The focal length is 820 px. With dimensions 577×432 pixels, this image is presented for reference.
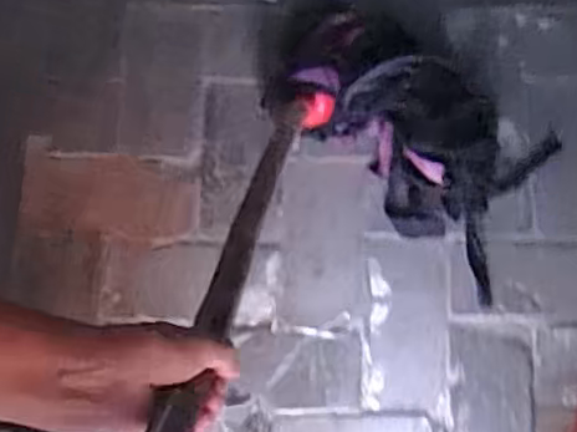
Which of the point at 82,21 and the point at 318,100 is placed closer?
the point at 318,100

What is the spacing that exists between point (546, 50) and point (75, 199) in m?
0.745

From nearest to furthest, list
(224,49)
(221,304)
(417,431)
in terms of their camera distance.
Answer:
(221,304), (417,431), (224,49)

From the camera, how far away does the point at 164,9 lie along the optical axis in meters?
1.267

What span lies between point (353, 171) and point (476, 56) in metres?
0.264

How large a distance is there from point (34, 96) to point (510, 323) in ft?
2.532

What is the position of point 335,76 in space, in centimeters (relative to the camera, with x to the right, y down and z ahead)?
(6.3, -18.7, 110.6)

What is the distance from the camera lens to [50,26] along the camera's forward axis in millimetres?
1285

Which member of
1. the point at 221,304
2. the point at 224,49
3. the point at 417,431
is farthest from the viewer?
the point at 224,49

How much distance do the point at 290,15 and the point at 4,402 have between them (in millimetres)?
915

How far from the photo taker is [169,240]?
1194 mm

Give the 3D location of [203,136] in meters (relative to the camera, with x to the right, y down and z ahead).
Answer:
(-0.125, -0.117, 1.227)

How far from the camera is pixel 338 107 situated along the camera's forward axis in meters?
1.145

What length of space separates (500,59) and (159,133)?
527mm

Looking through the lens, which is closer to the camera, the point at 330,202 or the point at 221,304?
the point at 221,304

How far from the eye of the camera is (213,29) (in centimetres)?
125.1

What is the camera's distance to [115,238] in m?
1.200

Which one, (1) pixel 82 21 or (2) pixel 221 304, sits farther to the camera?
(1) pixel 82 21

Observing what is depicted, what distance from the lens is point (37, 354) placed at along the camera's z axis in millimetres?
423

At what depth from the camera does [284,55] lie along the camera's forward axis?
121.7 centimetres

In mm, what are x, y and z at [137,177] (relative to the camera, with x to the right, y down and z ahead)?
(-219, -56, 1219)

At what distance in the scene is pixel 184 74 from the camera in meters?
1.246

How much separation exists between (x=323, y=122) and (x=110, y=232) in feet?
1.133
